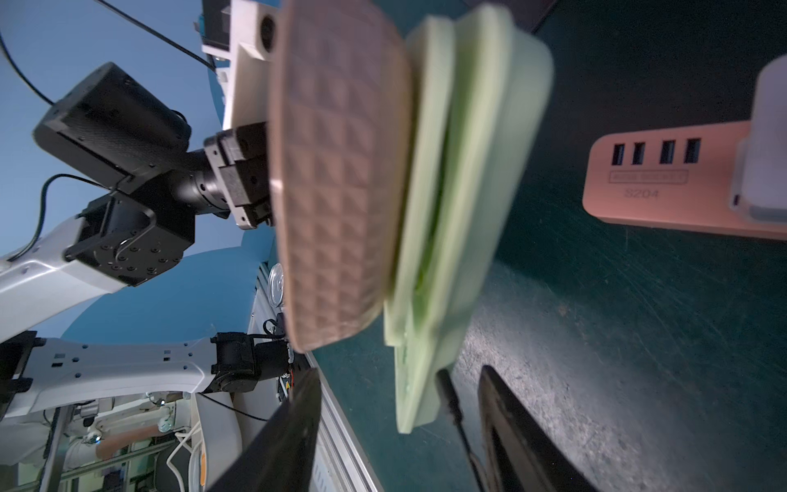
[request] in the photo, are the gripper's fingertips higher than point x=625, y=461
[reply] yes
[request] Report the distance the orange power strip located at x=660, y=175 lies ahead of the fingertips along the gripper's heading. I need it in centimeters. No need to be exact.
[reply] 9
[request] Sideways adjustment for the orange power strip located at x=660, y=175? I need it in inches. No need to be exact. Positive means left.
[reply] -6
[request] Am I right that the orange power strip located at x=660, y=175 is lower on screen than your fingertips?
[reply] no
